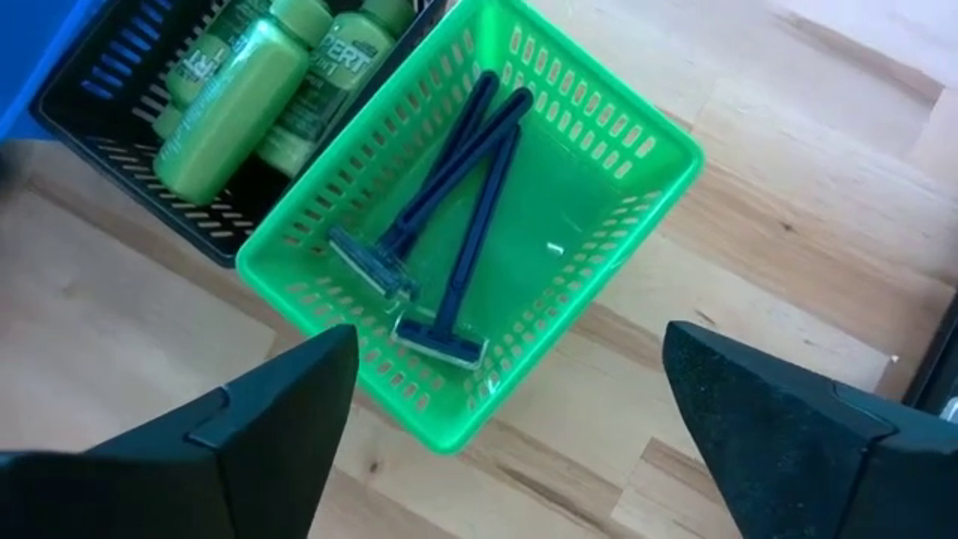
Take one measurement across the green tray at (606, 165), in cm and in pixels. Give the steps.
True span: about 11.6 cm
Edges: (359, 114), (581, 311)
Span in the image = sqrt((581 - 359)^2 + (311 - 114)^2) = 297 px
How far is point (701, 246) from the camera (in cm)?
24.3
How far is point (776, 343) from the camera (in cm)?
23.9
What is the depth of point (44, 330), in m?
0.250
